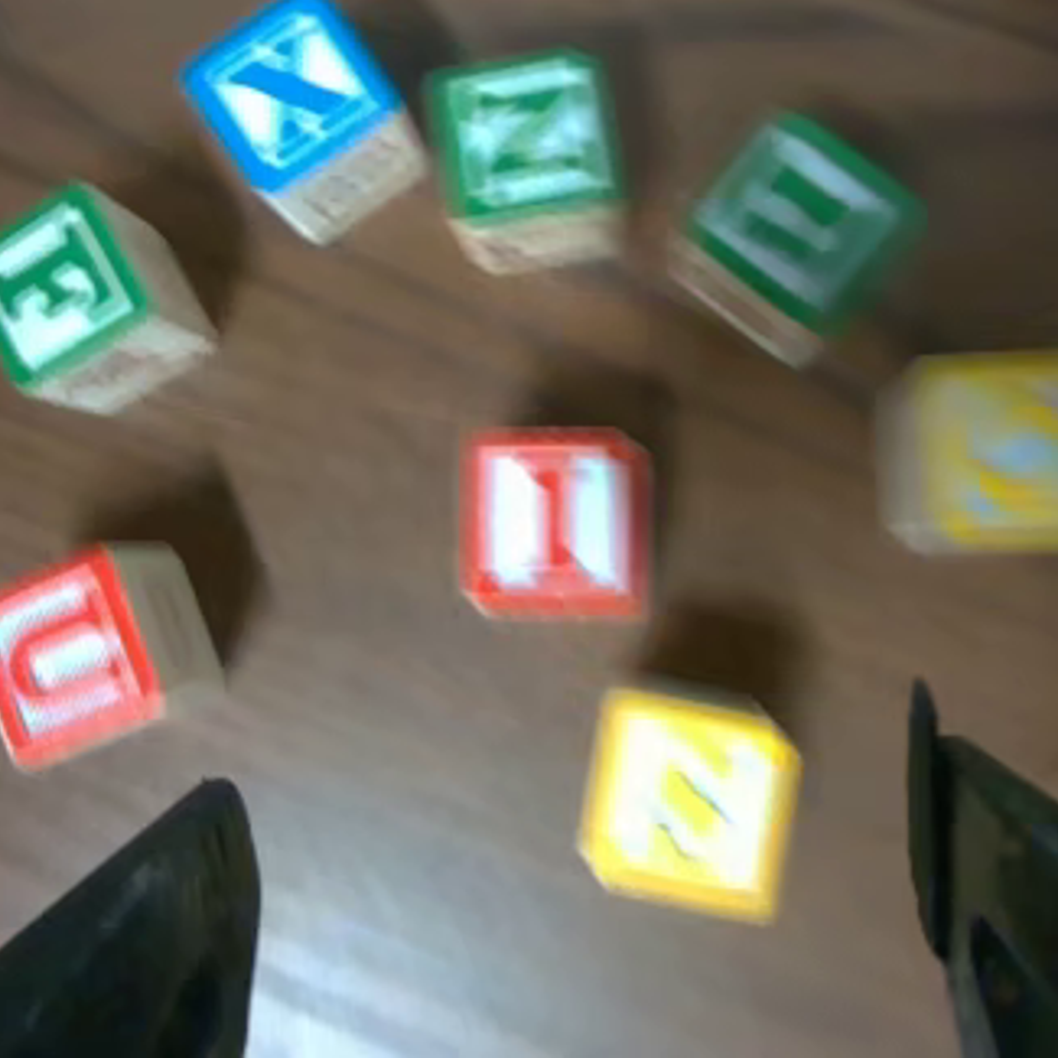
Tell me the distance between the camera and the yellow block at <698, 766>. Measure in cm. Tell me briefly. 17.8 cm from the camera.
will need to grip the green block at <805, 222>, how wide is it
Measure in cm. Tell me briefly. 3.3 cm wide.
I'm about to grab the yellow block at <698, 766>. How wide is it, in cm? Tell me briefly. 3.4 cm wide.
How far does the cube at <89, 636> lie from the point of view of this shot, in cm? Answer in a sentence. The camera is 18.7 cm from the cube at <89, 636>.
